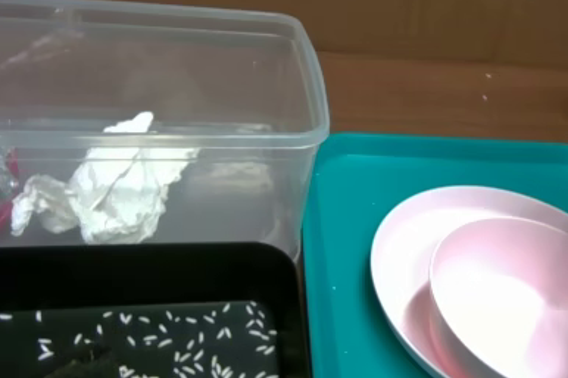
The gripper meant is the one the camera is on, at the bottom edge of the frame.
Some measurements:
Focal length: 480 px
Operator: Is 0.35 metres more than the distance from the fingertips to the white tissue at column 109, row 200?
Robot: Yes
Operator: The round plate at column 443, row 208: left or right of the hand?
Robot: Right
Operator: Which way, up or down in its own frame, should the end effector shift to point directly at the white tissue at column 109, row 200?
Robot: Down
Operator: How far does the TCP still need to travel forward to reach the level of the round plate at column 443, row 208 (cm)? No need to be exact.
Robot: Roughly 25 centimetres
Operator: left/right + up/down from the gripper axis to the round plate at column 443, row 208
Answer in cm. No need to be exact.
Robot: 7 centimetres right; 9 centimetres down
